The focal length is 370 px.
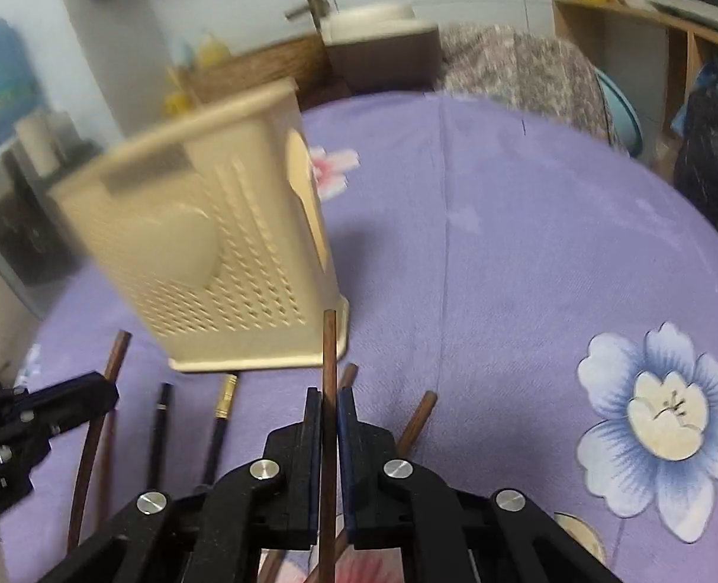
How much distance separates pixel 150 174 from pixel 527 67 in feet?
2.417

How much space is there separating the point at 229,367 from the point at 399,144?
0.331m

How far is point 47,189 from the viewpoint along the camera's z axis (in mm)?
638

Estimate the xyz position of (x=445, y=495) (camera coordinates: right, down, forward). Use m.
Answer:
(0.019, 0.043, 0.068)

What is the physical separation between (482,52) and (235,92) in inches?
21.11

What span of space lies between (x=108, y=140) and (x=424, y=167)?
91.0 centimetres

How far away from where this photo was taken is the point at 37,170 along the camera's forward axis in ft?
1.952

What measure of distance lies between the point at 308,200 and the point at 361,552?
17.8 cm

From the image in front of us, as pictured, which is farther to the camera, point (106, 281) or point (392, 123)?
point (392, 123)

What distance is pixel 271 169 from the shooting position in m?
0.143

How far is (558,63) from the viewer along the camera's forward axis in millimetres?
558

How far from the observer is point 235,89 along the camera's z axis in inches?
26.95

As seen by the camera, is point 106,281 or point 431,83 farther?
point 431,83

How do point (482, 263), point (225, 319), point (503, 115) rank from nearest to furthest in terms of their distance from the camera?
point (225, 319) < point (482, 263) < point (503, 115)

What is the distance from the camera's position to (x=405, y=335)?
23.0 centimetres

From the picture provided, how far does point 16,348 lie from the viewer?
763 mm

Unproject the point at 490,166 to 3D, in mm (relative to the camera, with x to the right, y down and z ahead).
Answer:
(139, -131, 349)

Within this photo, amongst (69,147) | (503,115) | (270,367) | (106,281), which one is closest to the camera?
(270,367)

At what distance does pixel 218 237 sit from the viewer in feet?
0.537

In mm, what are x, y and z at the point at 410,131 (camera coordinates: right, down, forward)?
(69, -207, 438)

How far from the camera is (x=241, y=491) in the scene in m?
0.065

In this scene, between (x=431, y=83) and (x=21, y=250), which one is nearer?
(x=431, y=83)

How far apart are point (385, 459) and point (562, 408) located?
0.142 meters
